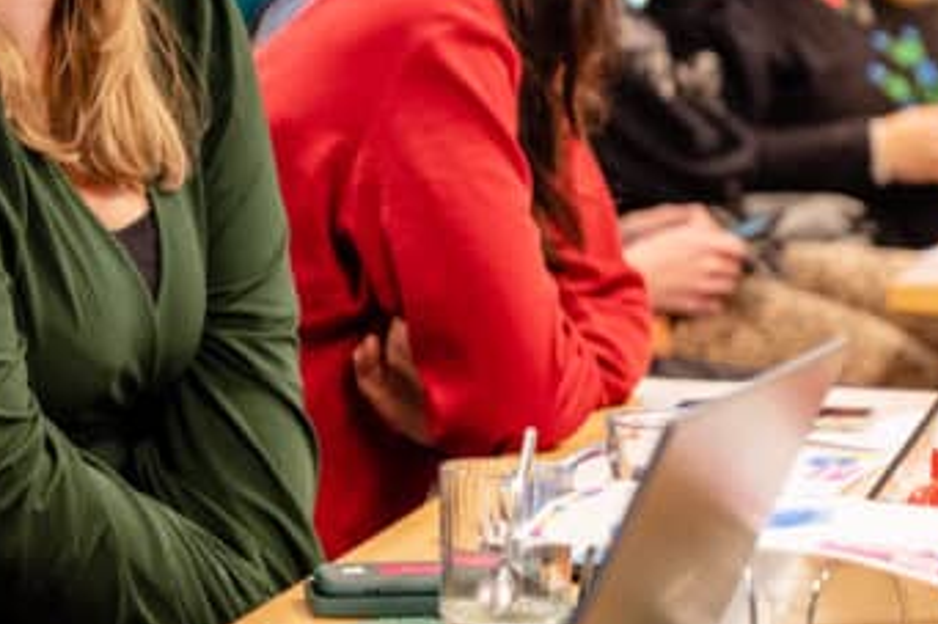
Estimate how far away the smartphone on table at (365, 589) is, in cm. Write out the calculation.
Edge pixels: (305, 589), (441, 589)
Actual span: about 9.4 cm
Apparent span = 441 - 305 = 136 px
Focal length: about 2880 px
Distance = focal length * actual span / apparent span = 2880 * 9.4 / 136 = 199.1 cm
